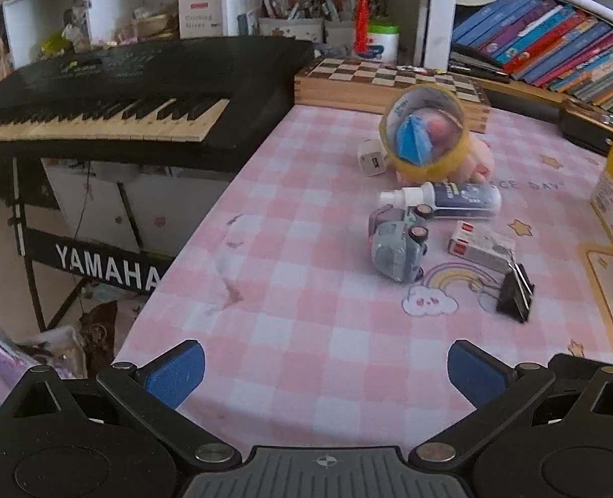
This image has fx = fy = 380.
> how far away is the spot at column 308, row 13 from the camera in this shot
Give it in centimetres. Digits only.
69.8
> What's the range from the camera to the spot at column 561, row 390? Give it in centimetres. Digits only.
7.4
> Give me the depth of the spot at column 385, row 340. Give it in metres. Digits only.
0.239
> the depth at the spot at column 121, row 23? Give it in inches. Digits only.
31.2
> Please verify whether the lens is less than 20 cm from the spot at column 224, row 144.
No
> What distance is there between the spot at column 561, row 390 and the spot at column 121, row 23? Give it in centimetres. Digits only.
111.8
